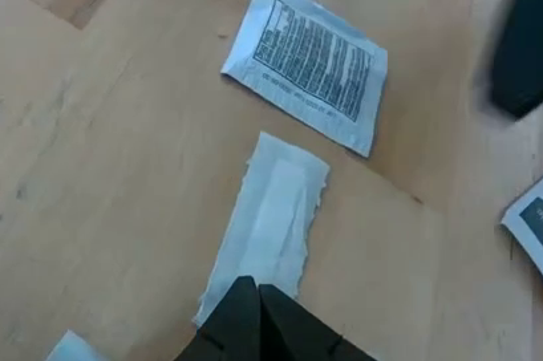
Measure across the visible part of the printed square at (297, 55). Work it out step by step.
Real size ~ 5.6 cm
Edges: (242, 21), (379, 105)
Size in the image = sqrt((379 - 242)**2 + (105 - 21)**2) = 161 px
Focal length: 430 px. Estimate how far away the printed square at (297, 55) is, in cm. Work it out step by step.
Depth = focal length * real size / size in the image = 430 * 5.6 / 161 = 15.0 cm
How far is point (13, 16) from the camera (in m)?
0.11
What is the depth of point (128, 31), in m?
0.12
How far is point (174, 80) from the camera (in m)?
0.12
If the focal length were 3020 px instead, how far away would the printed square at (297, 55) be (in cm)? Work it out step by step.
Depth = focal length * real size / size in the image = 3020 * 5.6 / 161 = 105.0 cm
